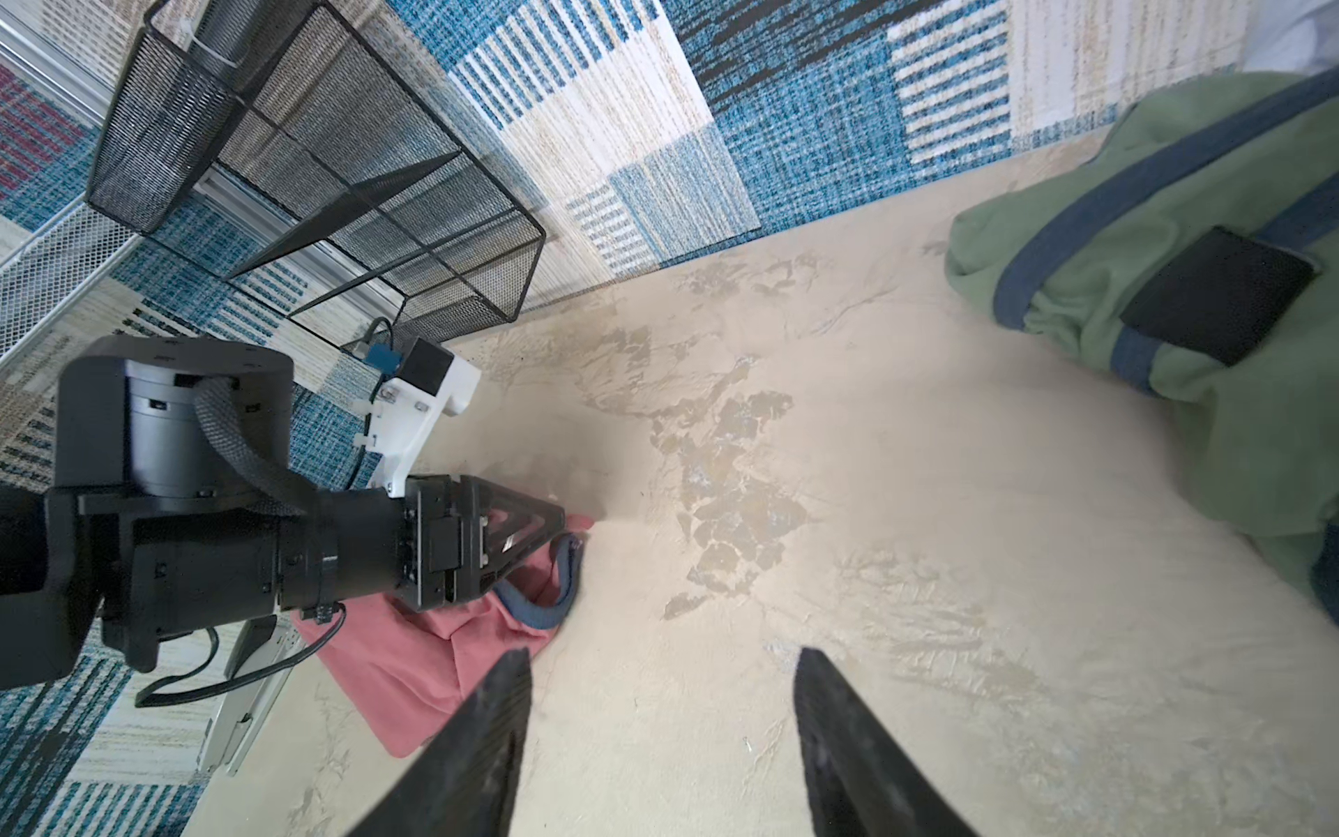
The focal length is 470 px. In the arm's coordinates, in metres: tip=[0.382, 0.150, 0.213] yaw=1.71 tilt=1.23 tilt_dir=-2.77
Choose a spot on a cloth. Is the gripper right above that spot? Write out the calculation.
Cloth: at (405, 674)
Spot straight below the gripper: (880, 766)
Gap right in the image: about -0.323 m
Gap up in the image: about 0.067 m
Image right, in the arm's axes = (cos(yaw), sin(yaw)) = (cos(1.71), sin(1.71)) = (-0.139, 0.990)
Image up, in the arm's axes = (-sin(yaw), cos(yaw)) = (-0.990, -0.139)
Move = gap right * image right + gap up * image up = -0.323 * (-0.139, 0.990) + 0.067 * (-0.990, -0.139) = (-0.021, -0.329) m
Target = tip + move = (0.382, 0.150) + (-0.021, -0.329) = (0.361, -0.179) m
Length of the move = sqrt((-0.021)^2 + (-0.329)^2) = 0.330 m
Lined up (within 0.02 m)? 0.330 >= 0.02, so no
